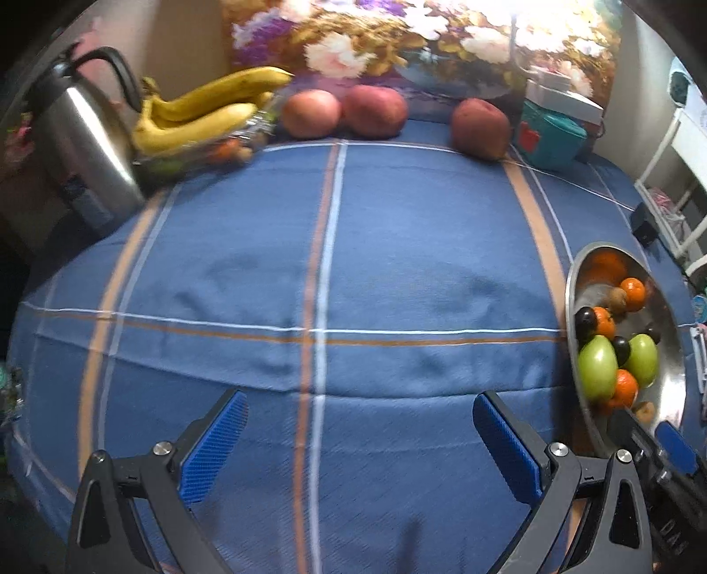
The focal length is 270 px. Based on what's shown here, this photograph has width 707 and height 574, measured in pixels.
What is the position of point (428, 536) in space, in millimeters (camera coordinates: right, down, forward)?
(45, 143, 123)

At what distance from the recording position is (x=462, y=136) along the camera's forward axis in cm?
25.0

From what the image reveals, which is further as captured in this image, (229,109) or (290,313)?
(229,109)

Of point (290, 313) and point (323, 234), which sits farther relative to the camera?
point (323, 234)

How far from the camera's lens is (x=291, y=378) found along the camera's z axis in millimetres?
169

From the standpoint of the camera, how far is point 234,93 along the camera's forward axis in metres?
0.211

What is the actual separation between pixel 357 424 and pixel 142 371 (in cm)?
17.8

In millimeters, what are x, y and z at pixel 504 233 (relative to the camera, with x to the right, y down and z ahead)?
(135, -71, 217)

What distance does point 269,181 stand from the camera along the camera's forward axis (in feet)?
0.814

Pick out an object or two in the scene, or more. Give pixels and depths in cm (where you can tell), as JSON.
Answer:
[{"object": "steel kettle", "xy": [84, 137]}, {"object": "steel bowl", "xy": [570, 287], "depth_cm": 16.0}, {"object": "teal box", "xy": [552, 135], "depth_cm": 22.3}]

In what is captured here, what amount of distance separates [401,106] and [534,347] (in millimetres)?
289

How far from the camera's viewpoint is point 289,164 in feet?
0.852

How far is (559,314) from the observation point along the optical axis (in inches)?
7.28

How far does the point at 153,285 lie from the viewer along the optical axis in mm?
201

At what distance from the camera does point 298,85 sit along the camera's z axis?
26.8 cm

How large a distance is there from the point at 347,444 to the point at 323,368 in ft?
0.168

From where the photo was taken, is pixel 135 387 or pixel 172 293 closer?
pixel 135 387

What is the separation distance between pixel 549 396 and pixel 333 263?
0.196m
